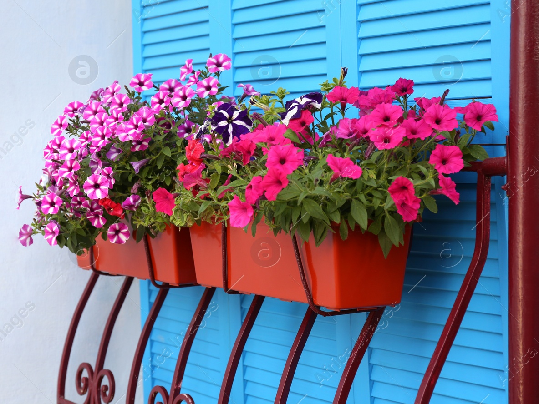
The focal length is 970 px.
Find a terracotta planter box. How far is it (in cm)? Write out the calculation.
Location: (321, 264)
Opposite edges: (195, 255), (404, 276)
Span in pixels = sqrt((404 - 195)**2 + (276 - 255)**2) = 210 px
True span ~ 48.0 cm
Depth = focal length * true span / span in pixels = 970 * 48.0 / 210 = 221.7 cm
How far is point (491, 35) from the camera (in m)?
2.243
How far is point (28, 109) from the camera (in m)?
3.170
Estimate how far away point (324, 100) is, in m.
2.303
